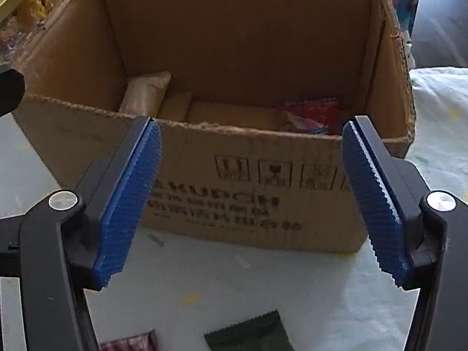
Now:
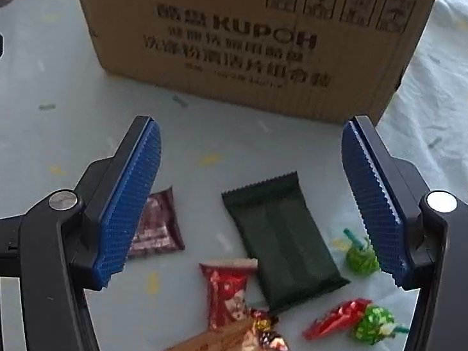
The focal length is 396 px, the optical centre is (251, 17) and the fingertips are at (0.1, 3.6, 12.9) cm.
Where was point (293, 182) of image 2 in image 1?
[275, 320]
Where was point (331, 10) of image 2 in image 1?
[288, 180]
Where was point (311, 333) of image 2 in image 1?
out of view
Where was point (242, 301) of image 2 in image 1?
out of view
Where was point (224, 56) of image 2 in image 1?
[189, 210]
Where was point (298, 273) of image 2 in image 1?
out of view
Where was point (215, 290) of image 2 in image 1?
out of view
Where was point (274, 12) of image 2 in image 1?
[228, 181]
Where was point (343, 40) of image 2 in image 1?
[307, 199]
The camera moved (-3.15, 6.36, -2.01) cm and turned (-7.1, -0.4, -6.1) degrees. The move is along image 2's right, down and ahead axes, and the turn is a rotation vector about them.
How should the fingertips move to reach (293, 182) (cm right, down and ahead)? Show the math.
In image 1: (275, 320)
Lens distortion: too large to triangulate
Depth by eye ≈ 25.1 cm
Right of the camera ≈ 2.9 cm
Down from the camera ≈ 11.2 cm
From the fingertips = (right, down, depth) - fingertips = (2.9, 11.2, 25.1) - (0.1, 3.6, 12.9) = (2.8, 7.6, 12.2) cm
Is that point where the fingertips would close? no
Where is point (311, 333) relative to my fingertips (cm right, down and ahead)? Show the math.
In image 1: out of view, so can't triangulate
Depth by eye ≈ 17.0 cm
Right of the camera ≈ 3.5 cm
Down from the camera ≈ 18.0 cm
From the fingertips = (right, down, depth) - fingertips = (3.5, 18.0, 17.0) - (0.1, 3.6, 12.9) = (3.4, 14.4, 4.1) cm
Is that point where the fingertips would close? no
